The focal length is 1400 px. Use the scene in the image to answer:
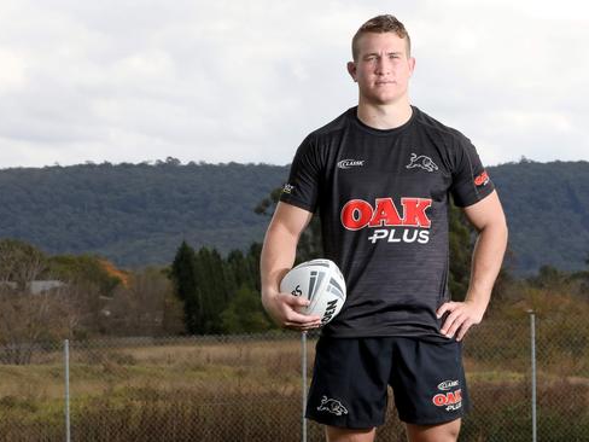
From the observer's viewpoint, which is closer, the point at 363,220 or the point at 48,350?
the point at 363,220

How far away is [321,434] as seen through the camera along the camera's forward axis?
49.8 feet

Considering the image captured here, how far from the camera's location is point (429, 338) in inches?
198

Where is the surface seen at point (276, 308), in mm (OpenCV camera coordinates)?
(-59, 297, 4750)

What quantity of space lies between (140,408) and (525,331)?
666 centimetres

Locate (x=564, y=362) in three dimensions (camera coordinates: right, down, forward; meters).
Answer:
(3.65, 1.92, 19.01)

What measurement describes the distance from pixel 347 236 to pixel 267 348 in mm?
13973

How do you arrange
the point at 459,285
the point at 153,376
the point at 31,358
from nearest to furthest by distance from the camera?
the point at 153,376 < the point at 31,358 < the point at 459,285

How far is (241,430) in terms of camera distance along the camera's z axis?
15218mm

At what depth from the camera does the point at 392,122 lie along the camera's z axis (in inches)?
198

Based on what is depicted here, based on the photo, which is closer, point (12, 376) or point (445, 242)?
point (445, 242)

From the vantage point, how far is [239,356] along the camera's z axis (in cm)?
1857

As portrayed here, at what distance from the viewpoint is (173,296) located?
48304 millimetres

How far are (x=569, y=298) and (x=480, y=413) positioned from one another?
33.5 ft

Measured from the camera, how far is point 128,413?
14813mm

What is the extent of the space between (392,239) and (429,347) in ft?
1.44

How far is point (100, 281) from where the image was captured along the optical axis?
178 feet

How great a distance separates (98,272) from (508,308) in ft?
101

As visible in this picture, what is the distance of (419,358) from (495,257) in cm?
47

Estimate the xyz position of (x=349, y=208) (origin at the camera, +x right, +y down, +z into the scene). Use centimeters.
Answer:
(19, -4, 491)

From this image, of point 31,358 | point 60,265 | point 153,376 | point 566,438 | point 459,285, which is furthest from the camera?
point 60,265

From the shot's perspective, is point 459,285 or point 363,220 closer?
point 363,220

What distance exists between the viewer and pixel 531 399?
52.0 feet
